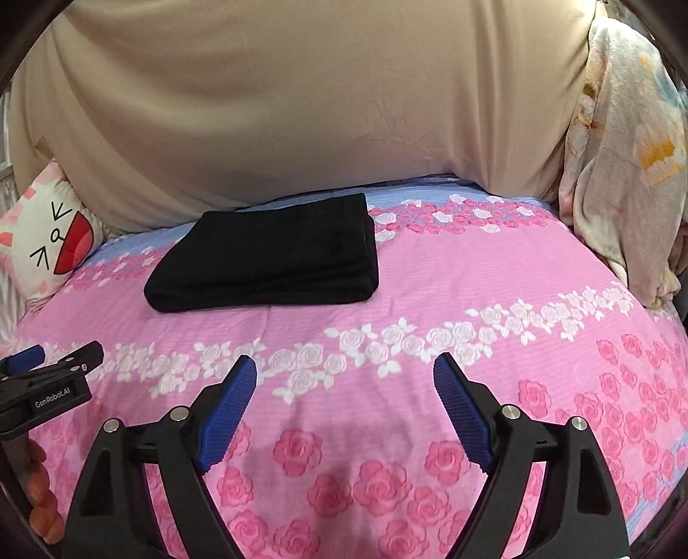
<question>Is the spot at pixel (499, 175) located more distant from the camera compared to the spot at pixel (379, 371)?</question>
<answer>yes</answer>
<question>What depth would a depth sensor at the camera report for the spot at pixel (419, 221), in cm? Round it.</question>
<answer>43</answer>
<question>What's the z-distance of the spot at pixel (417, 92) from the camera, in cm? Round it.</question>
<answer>36</answer>
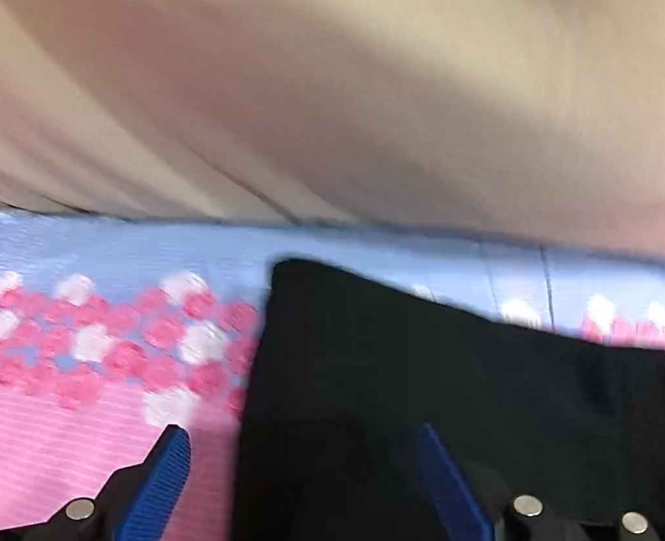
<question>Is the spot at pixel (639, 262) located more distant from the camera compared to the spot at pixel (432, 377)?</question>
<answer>yes</answer>
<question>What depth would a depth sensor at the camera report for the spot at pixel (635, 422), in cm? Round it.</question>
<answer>17</answer>
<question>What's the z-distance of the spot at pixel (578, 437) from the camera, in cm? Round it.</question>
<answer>17</answer>
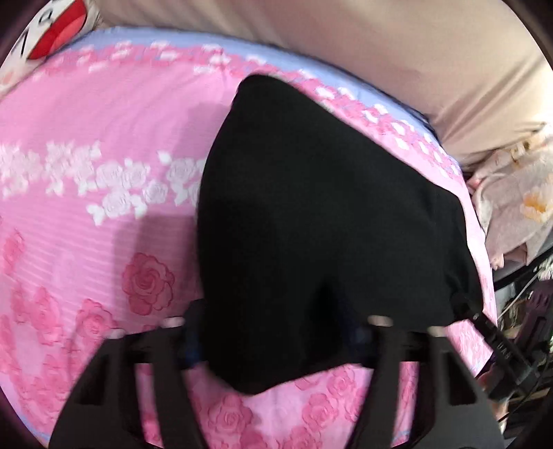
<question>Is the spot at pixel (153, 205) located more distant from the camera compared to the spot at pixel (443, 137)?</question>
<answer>no</answer>
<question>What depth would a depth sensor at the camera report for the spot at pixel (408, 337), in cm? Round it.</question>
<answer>7</answer>
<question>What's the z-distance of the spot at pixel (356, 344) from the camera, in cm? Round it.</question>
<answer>7</answer>
